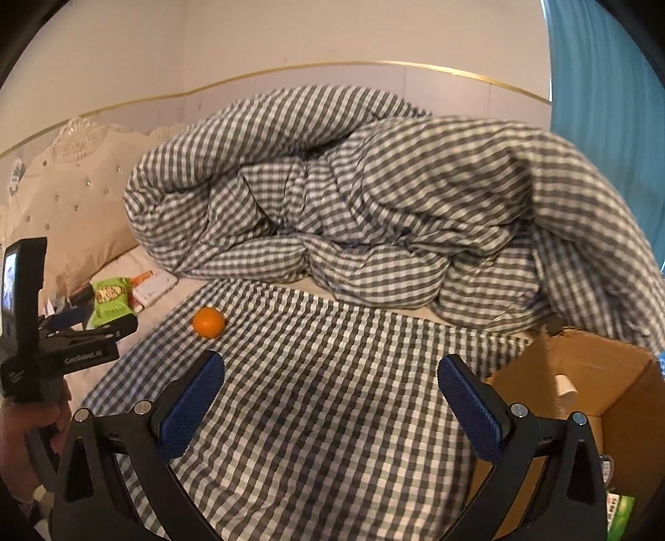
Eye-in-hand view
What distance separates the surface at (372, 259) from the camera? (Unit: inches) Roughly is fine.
17 in
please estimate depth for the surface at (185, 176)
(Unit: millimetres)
378 mm
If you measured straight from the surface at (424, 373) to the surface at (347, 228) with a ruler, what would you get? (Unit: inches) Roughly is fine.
10 in
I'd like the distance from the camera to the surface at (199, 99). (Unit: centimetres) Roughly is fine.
116 cm
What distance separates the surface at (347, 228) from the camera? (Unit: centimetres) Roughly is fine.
43 cm
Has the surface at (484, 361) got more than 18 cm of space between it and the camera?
yes
